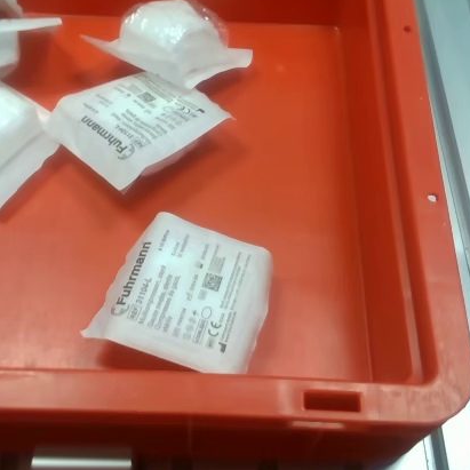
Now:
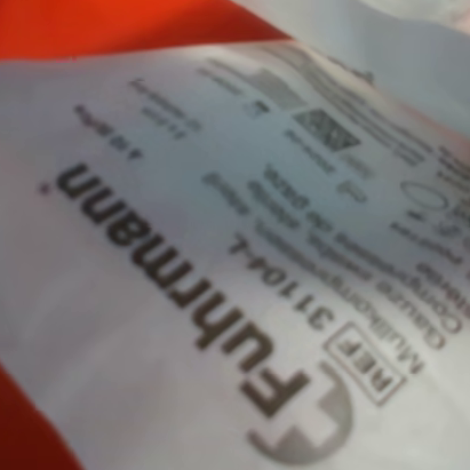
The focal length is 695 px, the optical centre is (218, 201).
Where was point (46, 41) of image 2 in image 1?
[67, 74]
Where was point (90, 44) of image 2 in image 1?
[83, 73]
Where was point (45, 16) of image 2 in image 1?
[65, 64]
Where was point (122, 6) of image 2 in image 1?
[92, 59]
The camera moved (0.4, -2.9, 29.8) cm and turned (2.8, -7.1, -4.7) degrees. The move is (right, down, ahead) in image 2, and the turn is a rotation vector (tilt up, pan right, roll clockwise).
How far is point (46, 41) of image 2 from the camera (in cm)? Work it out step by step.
In image 1: (67, 74)
Lens distortion: small
With the camera's turn undone = (67, 74) rotated by (-2.8, 7.1, 4.7) degrees = (165, 103)
Shift in x = 165 − 46 = 119 px
Pixels from centre = 165 − 218 = -53 px
Depth = (focal length × move right − pixels from centre × move ahead) / shift = (695 × 0.4 − (-53) × 29.8) / 119 = (278 − (-1579.4)) / 119 = 1857.4 / 119 = 15.6 cm
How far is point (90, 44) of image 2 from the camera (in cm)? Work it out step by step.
In image 1: (83, 73)
Lens distortion: small
With the camera's turn undone = (83, 73) rotated by (-2.8, 7.1, 4.7) degrees = (181, 103)
Shift in x = 181 − 90 = 91 px
Pixels from centre = 181 − 218 = -37 px
Depth = (focal length × move right − pixels from centre × move ahead) / shift = (695 × 0.4 − (-37) × 29.8) / 91 = (278 − (-1102.6)) / 91 = 1380.6 / 91 = 15.2 cm
